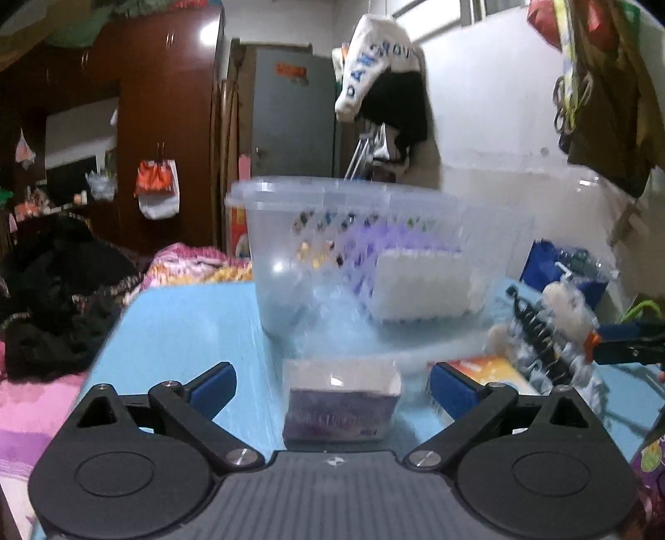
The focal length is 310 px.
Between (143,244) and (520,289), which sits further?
(143,244)

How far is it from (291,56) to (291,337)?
284.7 centimetres

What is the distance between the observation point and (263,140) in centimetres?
236.0

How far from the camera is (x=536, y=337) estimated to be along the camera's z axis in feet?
0.642

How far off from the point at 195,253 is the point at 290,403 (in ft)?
3.944

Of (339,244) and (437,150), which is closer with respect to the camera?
(339,244)

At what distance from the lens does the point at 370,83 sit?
1.061 metres

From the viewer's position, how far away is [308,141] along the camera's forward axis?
2.505 m

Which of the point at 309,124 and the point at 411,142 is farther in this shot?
the point at 309,124

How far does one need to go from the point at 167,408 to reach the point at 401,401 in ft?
0.536

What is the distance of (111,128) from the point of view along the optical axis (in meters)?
1.956

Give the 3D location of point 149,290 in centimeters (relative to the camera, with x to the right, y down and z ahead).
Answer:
(-23.0, -0.6, 34.0)

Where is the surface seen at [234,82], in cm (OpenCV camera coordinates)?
(-88.8, -191.2, 219.3)

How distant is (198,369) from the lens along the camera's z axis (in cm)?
21.7

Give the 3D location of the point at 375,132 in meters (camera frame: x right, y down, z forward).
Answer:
(0.237, -0.935, 1.595)

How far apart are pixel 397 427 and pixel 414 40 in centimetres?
182.8

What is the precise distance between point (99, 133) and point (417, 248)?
313.2 cm

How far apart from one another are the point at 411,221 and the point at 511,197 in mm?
927

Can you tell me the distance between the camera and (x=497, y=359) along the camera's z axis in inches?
8.08

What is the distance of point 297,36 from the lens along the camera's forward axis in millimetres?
2190

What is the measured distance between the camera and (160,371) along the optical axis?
0.208 meters

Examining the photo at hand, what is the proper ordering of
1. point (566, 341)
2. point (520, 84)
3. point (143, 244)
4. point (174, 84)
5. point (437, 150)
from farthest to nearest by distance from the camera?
point (143, 244)
point (174, 84)
point (437, 150)
point (520, 84)
point (566, 341)

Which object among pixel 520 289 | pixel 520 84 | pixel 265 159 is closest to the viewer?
pixel 520 289
